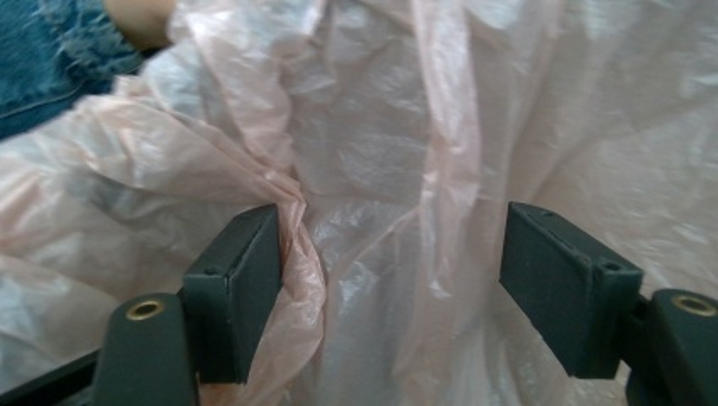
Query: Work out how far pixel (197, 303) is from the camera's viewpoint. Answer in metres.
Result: 0.072
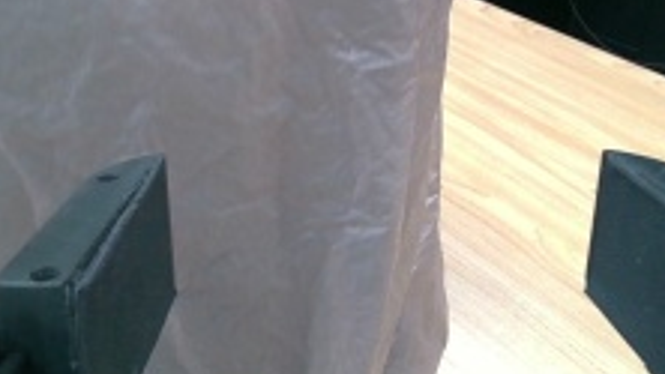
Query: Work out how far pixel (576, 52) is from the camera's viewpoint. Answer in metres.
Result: 0.610
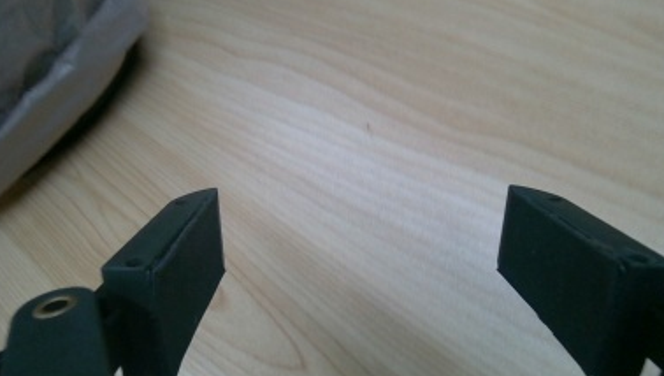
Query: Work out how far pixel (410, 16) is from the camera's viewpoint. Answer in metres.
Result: 0.228
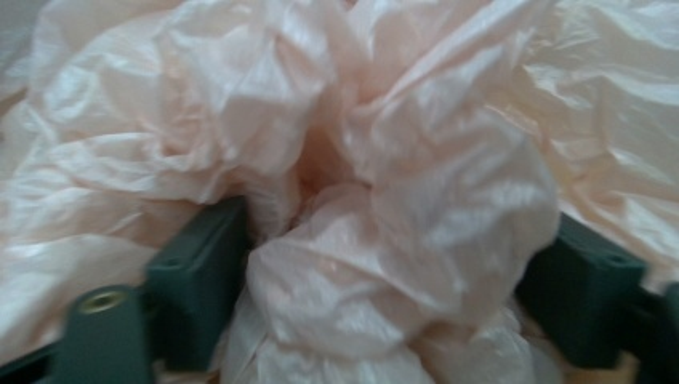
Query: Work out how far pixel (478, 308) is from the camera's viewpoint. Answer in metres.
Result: 0.071
